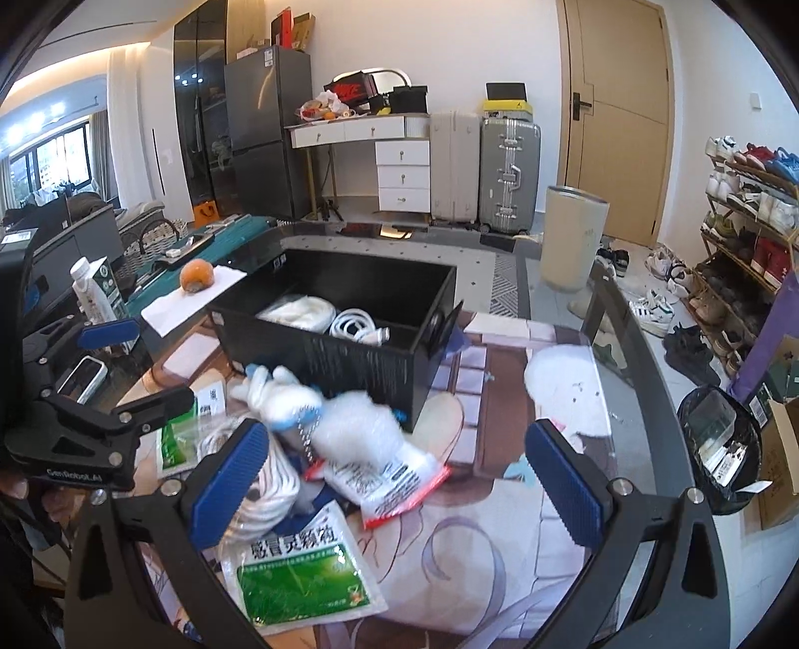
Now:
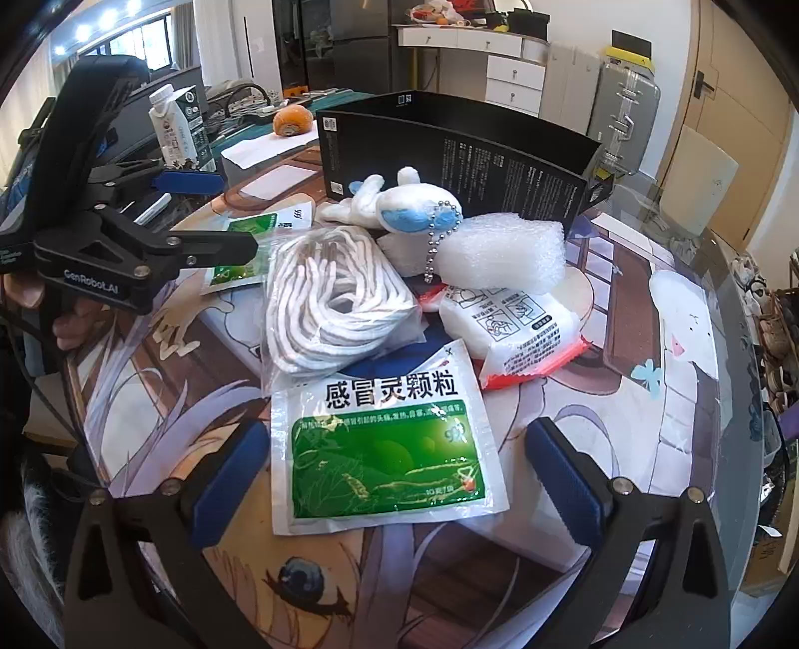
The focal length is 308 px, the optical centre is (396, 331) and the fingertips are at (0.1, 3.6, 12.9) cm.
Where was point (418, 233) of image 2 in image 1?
[293, 429]
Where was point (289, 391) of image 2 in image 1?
[229, 554]
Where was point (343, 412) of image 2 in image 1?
[264, 561]
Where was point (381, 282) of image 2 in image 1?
[275, 472]
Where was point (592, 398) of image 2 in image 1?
[465, 507]
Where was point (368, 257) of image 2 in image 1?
[266, 448]
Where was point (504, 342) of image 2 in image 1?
[370, 498]
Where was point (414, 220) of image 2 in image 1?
[286, 426]
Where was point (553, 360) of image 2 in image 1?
[419, 494]
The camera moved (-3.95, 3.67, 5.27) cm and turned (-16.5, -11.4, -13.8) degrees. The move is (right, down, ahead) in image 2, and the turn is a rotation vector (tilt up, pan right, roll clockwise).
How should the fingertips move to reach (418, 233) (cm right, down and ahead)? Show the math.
Same point in image 1: (293, 429)
Lens distortion: too large to triangulate
Estimated depth: about 12.1 cm
Right of the camera: about 0.9 cm
Down from the camera: about -4.0 cm
Offset = (right, down, depth) - fingertips = (0.9, -4.0, 12.1) - (0.1, 3.6, 12.9) = (0.8, -7.6, -0.8) cm
If I closed now, would that point be between the fingertips? no
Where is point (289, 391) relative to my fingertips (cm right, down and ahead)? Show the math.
Same point in image 1: (229, 554)
Lens distortion: too large to triangulate
Estimated depth: about 11.5 cm
Right of the camera: about -4.2 cm
Down from the camera: about 2.4 cm
Offset = (right, down, depth) - fingertips = (-4.2, 2.4, 11.5) - (0.1, 3.6, 12.9) = (-4.3, -1.2, -1.4) cm
If I closed now, would that point be between the fingertips? maybe
